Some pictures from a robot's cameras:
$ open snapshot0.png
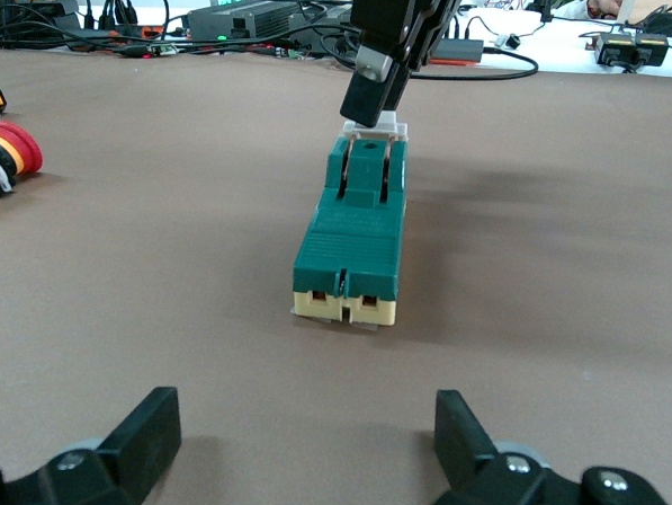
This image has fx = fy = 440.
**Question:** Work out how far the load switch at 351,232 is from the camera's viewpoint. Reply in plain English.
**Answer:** The depth is 20.3 cm.

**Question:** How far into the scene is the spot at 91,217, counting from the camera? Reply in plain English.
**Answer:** The depth is 27.0 cm.

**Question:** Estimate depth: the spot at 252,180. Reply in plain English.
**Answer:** Maybe 31.1 cm.

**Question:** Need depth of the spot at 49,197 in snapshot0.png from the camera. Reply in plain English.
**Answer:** Approximately 29.3 cm.

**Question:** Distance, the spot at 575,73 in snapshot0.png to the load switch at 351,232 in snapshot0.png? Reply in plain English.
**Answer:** About 53.7 cm, straight-line.

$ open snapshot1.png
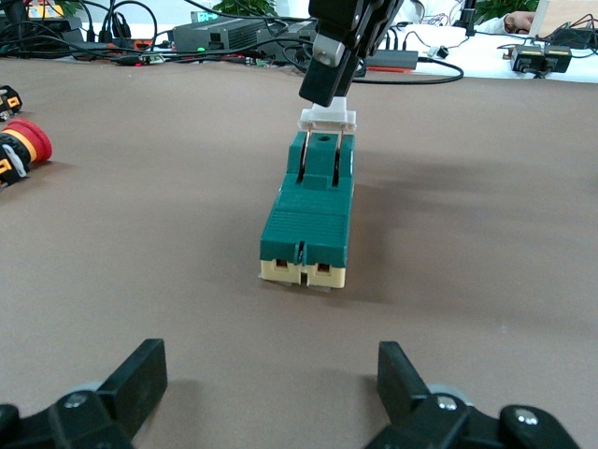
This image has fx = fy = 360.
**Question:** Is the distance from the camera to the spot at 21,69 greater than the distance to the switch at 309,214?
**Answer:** Yep.

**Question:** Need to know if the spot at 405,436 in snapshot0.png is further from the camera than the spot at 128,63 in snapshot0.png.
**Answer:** Nope.

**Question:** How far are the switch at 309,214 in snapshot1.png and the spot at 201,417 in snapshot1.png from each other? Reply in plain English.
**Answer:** Roughly 10.9 cm.

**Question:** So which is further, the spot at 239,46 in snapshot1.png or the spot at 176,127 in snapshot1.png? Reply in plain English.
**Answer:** the spot at 239,46 in snapshot1.png

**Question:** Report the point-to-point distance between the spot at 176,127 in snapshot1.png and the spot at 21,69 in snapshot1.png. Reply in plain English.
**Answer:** approx 47.2 cm

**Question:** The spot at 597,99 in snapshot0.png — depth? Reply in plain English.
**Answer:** Around 47.4 cm.

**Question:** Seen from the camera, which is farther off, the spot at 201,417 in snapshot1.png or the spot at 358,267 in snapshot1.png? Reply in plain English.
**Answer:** Probably the spot at 358,267 in snapshot1.png.

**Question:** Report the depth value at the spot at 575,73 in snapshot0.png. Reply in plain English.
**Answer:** The camera is 57.4 cm from the spot at 575,73 in snapshot0.png.

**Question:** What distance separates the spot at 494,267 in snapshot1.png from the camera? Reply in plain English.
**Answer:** Estimated at 20.3 cm.

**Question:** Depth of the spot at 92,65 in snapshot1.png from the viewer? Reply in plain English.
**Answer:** Roughly 67.2 cm from the viewpoint.

